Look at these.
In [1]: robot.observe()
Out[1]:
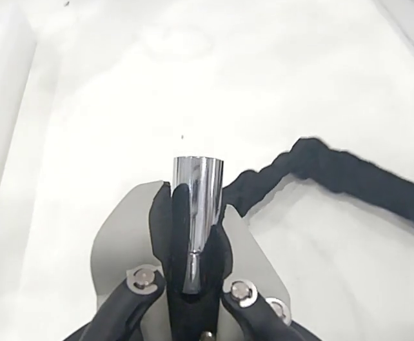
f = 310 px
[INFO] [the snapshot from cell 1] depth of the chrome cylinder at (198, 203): 0.11 m
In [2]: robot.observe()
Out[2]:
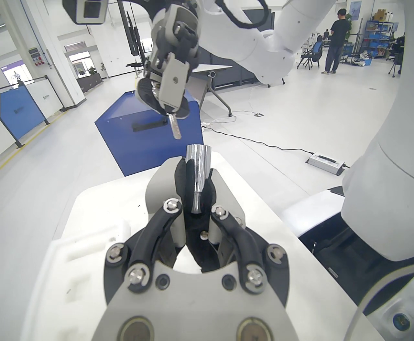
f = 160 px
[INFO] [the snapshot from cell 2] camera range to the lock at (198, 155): 0.12 m
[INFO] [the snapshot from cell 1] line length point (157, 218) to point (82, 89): 0.25 m
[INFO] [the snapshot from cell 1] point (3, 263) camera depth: 0.20 m
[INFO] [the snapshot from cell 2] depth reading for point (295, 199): 1.16 m
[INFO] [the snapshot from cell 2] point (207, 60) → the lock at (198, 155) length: 4.17 m
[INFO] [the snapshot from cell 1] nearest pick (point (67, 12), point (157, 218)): point (157, 218)
